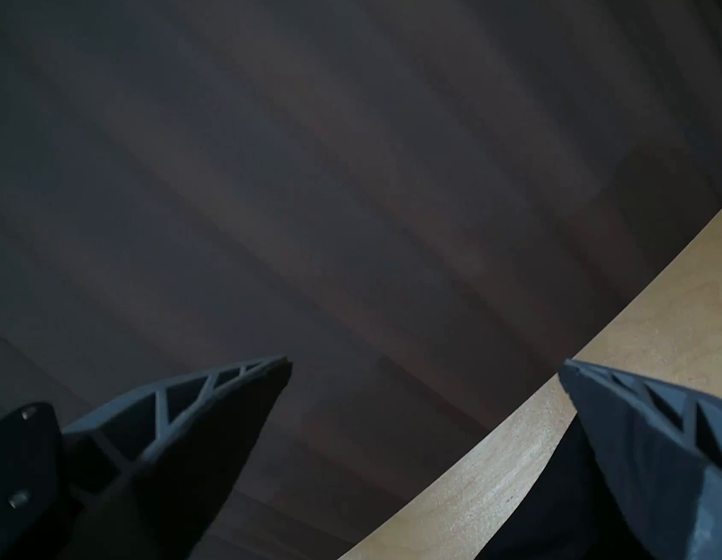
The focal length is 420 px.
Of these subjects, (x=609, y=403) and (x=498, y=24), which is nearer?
(x=609, y=403)

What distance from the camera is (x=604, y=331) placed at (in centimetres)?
24.2

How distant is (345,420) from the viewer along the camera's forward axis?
3.033 feet

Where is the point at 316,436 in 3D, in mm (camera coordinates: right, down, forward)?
(-101, 344, 934)

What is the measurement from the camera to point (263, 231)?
2.431 feet

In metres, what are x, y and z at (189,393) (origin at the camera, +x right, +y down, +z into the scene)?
(-0.035, 0.023, 0.088)

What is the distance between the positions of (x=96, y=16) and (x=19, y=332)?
1.964ft

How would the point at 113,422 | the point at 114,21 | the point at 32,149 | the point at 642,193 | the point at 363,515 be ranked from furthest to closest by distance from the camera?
the point at 363,515
the point at 642,193
the point at 32,149
the point at 114,21
the point at 113,422

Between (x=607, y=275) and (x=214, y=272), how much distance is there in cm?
80.2

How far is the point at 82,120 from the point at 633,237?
42.05 inches

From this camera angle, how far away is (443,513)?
25.9 cm

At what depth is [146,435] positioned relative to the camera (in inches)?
3.12

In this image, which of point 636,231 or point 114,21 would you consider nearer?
point 114,21

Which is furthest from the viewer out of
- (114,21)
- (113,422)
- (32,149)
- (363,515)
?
(363,515)

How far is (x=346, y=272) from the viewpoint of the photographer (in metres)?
0.783

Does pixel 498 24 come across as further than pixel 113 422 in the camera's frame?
Yes

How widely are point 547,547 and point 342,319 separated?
2.147ft

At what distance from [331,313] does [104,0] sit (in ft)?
2.121

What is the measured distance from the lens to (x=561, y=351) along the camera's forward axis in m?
0.918

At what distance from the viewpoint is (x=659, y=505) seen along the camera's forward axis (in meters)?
0.064

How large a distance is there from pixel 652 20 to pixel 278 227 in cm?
79.1

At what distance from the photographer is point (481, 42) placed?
0.623m

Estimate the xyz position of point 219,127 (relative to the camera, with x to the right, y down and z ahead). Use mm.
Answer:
(-232, -242, 665)
